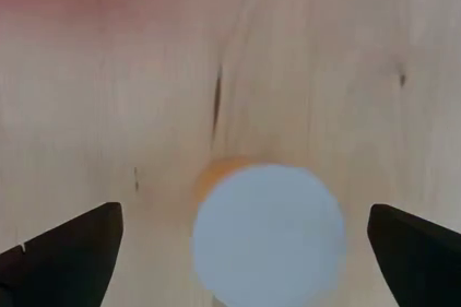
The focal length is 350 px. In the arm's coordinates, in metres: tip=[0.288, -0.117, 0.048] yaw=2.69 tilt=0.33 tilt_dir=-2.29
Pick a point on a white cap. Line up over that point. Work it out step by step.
White cap: at (269, 237)
Spot straight below the gripper: (233, 219)
Gap right in the image ≈ 0.008 m
Gap up in the image ≈ -0.004 m
Image right, in the arm's axes = (cos(yaw), sin(yaw)) = (cos(2.69), sin(2.69)) = (-0.900, 0.436)
Image up, in the arm's axes = (-sin(yaw), cos(yaw)) = (-0.436, -0.900)
Move = gap right × image right + gap up × image up = 0.008 × (-0.900, 0.436) + (-0.004) × (-0.436, -0.900) = (-0.005, 0.007) m
Target = tip + move = (0.288, -0.117) + (-0.005, 0.007) = (0.283, -0.110) m
Distance to move = √((-0.005)² + 0.007²) = 0.009 m
Lined up before the move (within 0.02 m)? 0.009 < 0.02, so yes
